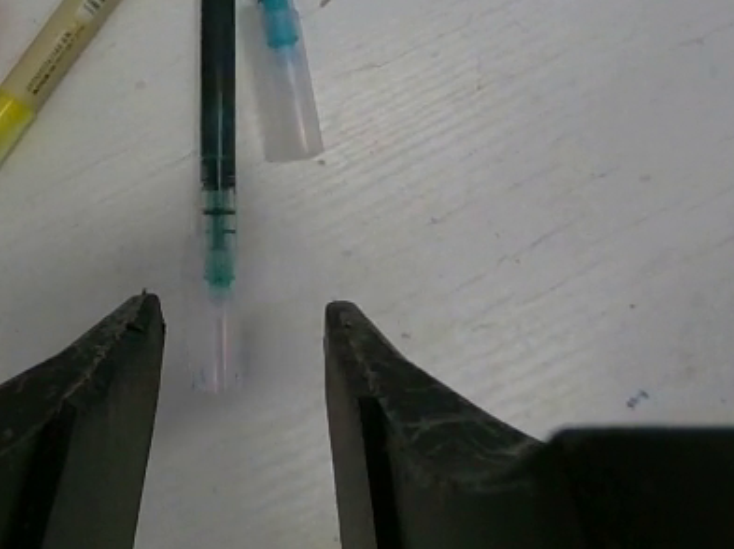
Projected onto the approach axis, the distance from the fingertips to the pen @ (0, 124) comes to 0.07 m.
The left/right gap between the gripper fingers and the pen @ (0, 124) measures 0.07 m to the left.
